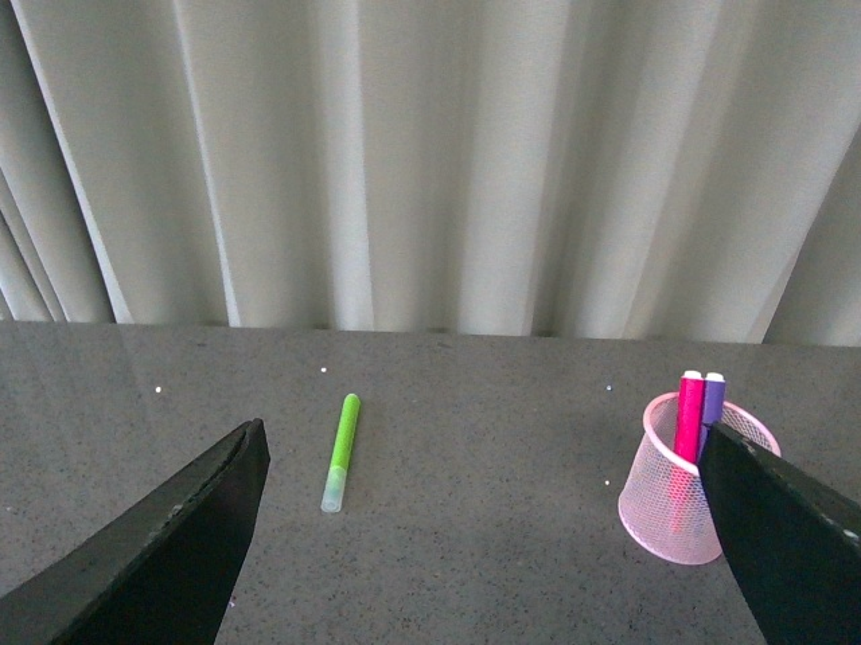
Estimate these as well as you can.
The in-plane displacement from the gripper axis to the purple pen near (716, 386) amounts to 0.176 metres to the right and 0.134 metres down.
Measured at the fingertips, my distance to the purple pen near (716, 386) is 0.299 metres.
